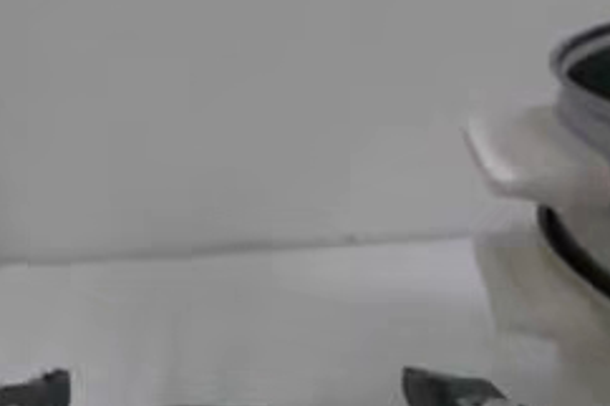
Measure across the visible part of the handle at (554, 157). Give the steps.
Real size ≈ 4.8 cm
Edge pixels: (475, 157), (603, 157)
Size in pixels = 603 - 475 = 128 px
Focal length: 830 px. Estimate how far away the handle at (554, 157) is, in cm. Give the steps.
Distance = focal length * real size / size in pixels = 830 * 4.8 / 128 = 31.1 cm
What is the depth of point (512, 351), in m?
0.54
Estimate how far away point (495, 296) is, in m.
0.35
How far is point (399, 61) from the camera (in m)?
0.66
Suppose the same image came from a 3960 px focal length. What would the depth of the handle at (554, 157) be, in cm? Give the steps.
Distance = focal length * real size / size in pixels = 3960 * 4.8 / 128 = 148.5 cm
